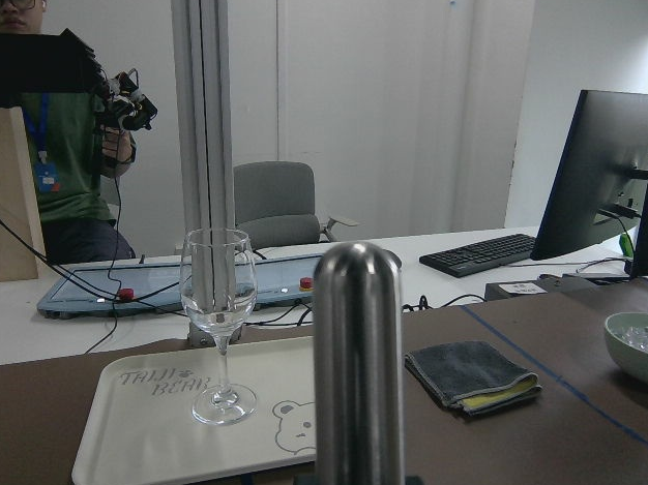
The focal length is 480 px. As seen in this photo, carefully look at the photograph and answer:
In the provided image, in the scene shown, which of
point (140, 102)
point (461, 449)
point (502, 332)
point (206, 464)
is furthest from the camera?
point (140, 102)

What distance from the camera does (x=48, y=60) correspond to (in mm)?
1034

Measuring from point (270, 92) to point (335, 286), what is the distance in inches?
97.84

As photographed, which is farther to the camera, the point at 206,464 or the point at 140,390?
the point at 140,390

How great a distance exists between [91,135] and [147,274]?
2.045 feet

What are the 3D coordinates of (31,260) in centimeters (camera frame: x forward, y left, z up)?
(114.0, 69.4, -4.2)

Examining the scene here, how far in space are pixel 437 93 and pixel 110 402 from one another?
8.002 feet

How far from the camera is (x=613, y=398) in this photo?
1.836 ft

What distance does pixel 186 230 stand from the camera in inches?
23.72

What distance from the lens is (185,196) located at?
1.946 ft

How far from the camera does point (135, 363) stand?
0.601 m

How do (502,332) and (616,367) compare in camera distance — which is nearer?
(616,367)

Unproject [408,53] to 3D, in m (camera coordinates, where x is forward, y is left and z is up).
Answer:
(2.588, -0.452, 1.016)

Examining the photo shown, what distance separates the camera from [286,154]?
2.564 m

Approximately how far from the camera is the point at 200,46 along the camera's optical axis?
547 mm

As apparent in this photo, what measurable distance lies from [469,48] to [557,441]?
226.5 centimetres

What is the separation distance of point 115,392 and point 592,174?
890mm

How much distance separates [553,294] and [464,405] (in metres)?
0.428

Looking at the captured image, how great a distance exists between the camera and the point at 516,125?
7.159 feet

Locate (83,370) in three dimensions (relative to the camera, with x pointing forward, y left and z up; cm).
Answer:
(59.4, 29.8, -15.9)

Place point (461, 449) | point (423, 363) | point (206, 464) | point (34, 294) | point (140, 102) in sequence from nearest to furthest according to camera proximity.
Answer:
1. point (206, 464)
2. point (461, 449)
3. point (423, 363)
4. point (34, 294)
5. point (140, 102)

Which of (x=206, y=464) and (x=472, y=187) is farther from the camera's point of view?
(x=472, y=187)

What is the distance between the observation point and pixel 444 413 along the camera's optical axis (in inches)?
20.81
